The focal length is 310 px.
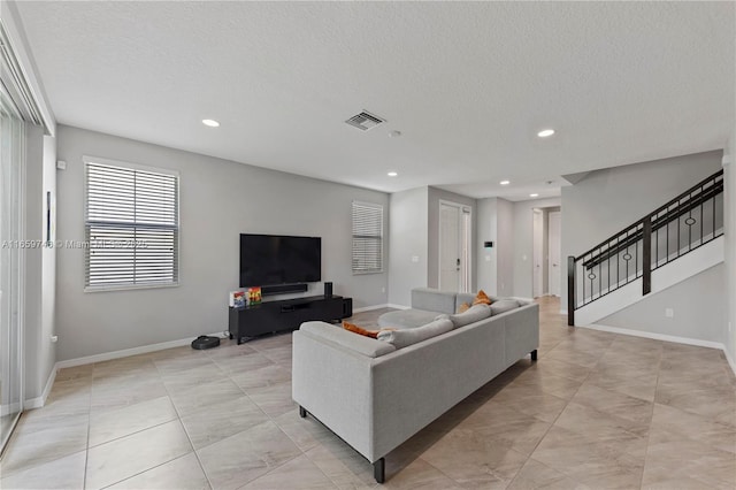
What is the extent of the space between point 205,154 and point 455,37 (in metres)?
3.68

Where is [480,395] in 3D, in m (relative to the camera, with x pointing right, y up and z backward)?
(1.03, -1.38, -2.82)

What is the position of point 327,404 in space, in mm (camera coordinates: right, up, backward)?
(-277, -1080, -2072)

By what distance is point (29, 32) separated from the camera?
1862 millimetres

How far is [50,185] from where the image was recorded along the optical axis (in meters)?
2.92

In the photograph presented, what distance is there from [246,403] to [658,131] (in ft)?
16.4

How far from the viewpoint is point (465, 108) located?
2789mm

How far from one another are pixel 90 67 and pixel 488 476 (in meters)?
3.83

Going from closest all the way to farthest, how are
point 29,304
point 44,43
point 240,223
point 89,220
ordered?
point 44,43 < point 29,304 < point 89,220 < point 240,223

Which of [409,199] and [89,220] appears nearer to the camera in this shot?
[89,220]

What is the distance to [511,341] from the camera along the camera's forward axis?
3.12 m

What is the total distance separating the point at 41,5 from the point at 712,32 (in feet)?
12.6

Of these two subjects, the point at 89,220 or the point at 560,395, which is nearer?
the point at 560,395

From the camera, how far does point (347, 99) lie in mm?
2631

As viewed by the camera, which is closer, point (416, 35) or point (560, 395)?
point (416, 35)

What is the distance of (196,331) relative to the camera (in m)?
4.24

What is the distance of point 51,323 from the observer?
3.05m

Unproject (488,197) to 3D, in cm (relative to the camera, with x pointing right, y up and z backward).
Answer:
(298, 119, -759)

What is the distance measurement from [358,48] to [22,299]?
328 cm

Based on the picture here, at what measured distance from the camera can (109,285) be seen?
3582 mm

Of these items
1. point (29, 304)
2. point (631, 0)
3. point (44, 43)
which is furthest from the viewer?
point (29, 304)

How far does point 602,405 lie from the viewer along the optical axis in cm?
261

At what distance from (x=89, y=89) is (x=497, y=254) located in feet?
25.1
